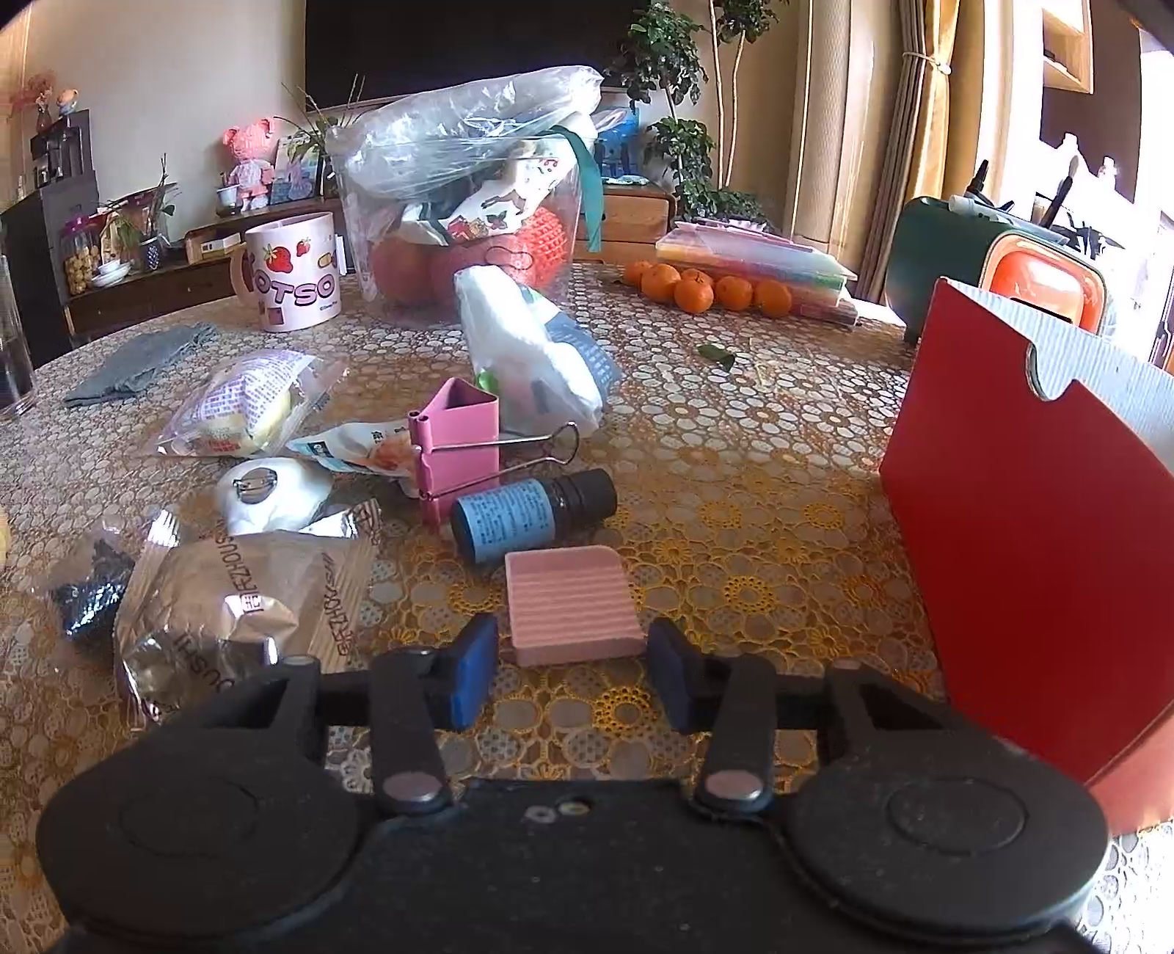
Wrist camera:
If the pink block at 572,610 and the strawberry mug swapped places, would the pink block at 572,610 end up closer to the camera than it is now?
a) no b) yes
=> a) no
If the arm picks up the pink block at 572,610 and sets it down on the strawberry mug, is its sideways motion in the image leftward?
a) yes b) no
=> a) yes
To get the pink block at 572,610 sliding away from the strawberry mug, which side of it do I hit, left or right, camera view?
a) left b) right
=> a) left
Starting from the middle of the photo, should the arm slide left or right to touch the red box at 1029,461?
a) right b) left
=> a) right
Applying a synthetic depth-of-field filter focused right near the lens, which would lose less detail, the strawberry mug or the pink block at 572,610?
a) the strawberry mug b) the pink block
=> b) the pink block
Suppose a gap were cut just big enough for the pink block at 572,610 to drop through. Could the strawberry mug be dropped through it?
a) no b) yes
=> a) no
